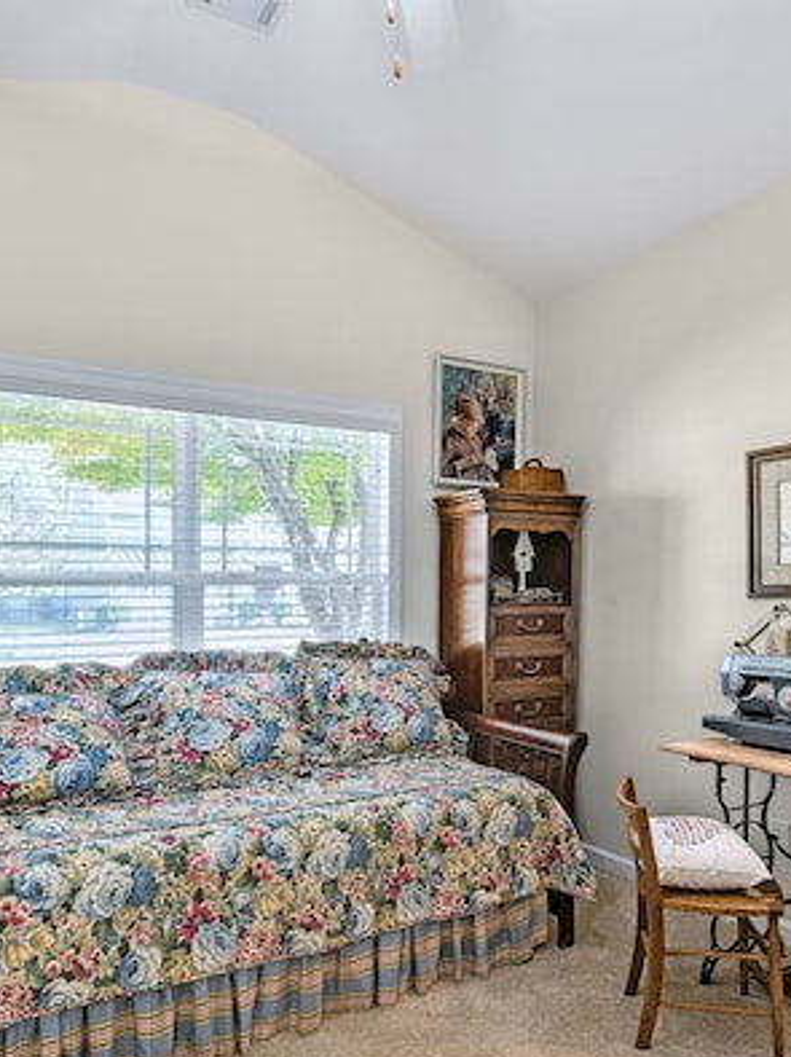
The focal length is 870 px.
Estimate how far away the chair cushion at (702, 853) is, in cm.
241.2
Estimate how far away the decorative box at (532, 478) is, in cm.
393.9
